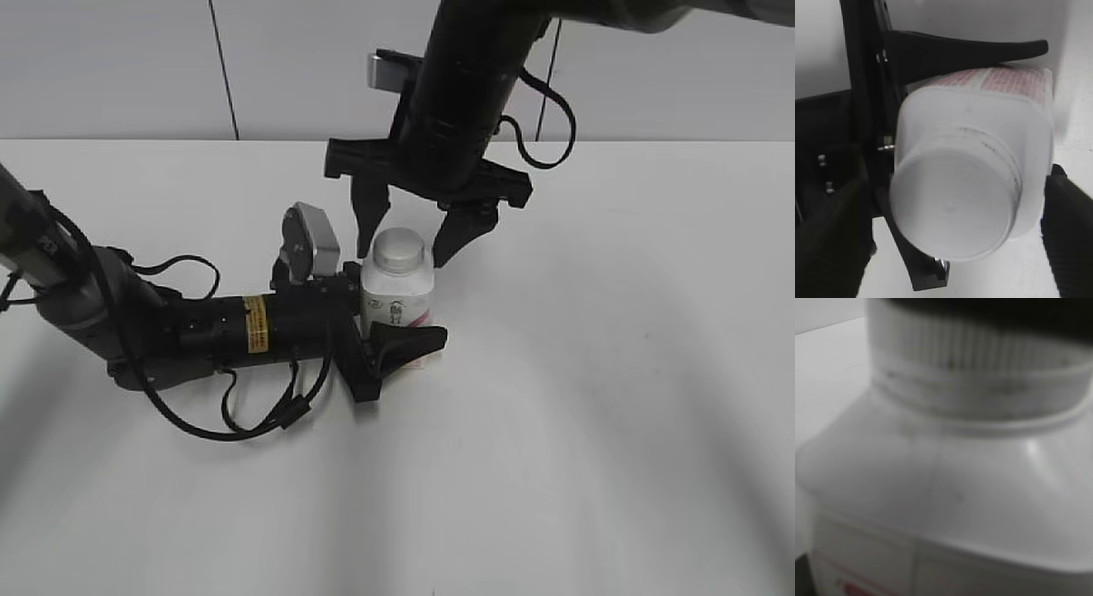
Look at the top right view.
proximity winner the surface at [1011, 53] vs the cap @ [956, 201]: cap @ [956, 201]
Distance (the cap @ [956, 201], the surface at [1011, 53]) (inches): 3
depth of the surface at [1010, 158] (inches): 4
camera depth of the surface at [908, 55] (inches): 6
depth at the surface at [904, 68] (inches): 6
proximity winner the surface at [972, 100] vs the surface at [1083, 129]: surface at [972, 100]
